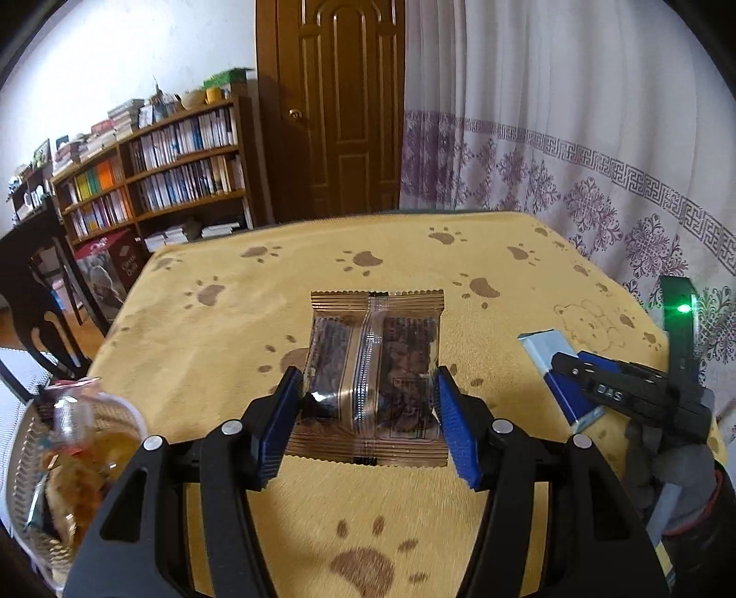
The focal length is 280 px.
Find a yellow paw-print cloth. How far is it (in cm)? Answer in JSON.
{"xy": [221, 350], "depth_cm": 26.6}
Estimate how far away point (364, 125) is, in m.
1.388
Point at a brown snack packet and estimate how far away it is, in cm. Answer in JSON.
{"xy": [375, 368], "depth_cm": 10.8}
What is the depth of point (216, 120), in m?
1.102
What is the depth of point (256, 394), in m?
0.231
